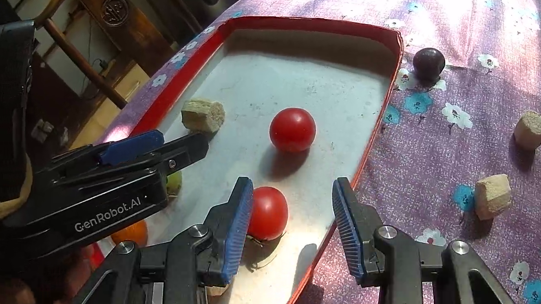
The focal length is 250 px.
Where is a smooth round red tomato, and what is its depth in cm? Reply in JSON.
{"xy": [292, 129], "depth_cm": 16.5}
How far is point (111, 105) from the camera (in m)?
1.338
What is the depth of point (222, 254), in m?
0.070
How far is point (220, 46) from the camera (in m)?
0.281
